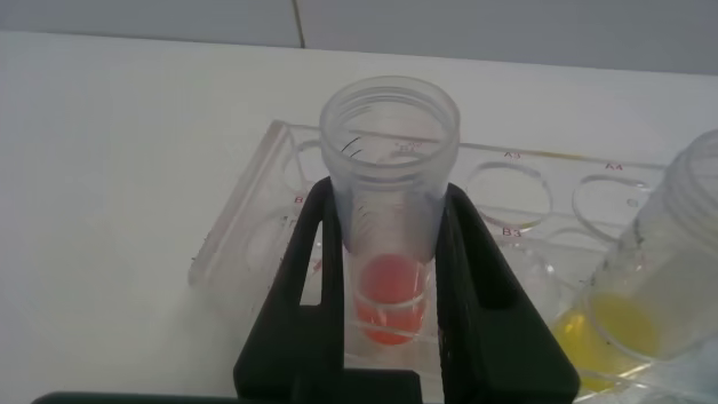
Q1. For this image, is the camera closer to point 663,169 or not, when compared with point 50,108? (yes/no)
A1. Yes.

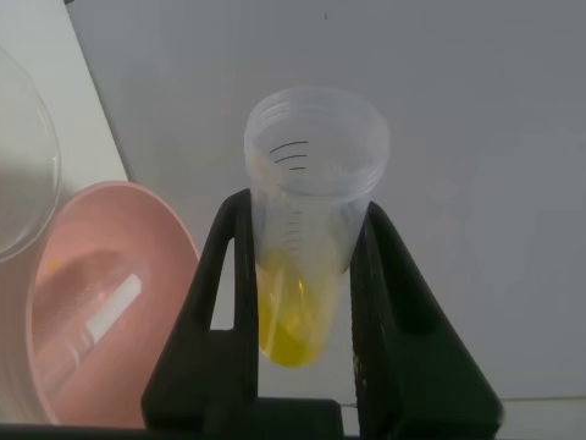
Q2. For this image, is the camera closer to point 45,273 or not, when compared with point 57,179? (yes/no)
A2. Yes.

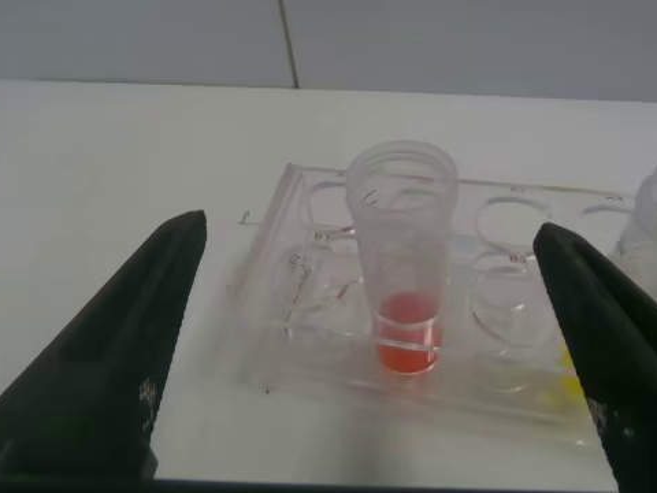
Q3. For this image, is the camera closer to point 91,200 or not, when compared with the rack at 307,296? (yes/no)
A3. No.

